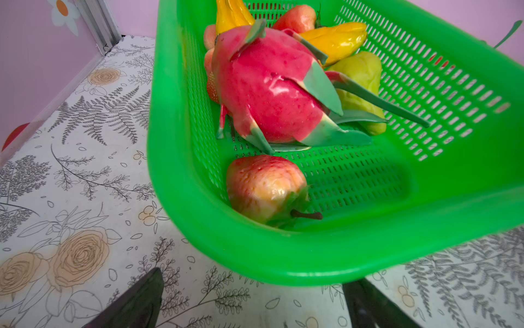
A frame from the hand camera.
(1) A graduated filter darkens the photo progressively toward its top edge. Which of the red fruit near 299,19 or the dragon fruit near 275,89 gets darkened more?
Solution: the red fruit
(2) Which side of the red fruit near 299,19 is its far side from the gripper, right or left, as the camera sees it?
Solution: right
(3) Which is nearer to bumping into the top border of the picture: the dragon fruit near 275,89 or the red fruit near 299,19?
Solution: the red fruit
